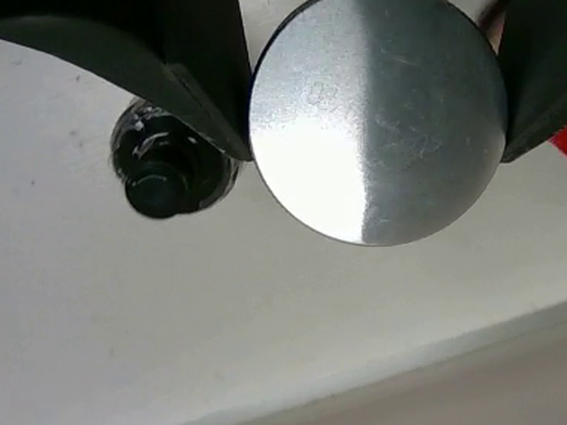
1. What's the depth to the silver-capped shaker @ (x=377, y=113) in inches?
Approximately 4.7 inches
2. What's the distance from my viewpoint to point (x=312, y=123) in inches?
Approximately 4.8 inches
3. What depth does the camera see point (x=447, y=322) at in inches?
Approximately 17.0 inches
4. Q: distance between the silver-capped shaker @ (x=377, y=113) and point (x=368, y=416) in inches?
Approximately 15.1 inches
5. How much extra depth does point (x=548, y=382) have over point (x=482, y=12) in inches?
Approximately 3.1 inches
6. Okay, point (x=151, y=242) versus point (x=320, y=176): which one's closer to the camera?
Point (x=320, y=176)
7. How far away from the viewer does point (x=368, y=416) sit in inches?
Approximately 17.8 inches
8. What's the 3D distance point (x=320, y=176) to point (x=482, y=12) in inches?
Approximately 10.3 inches
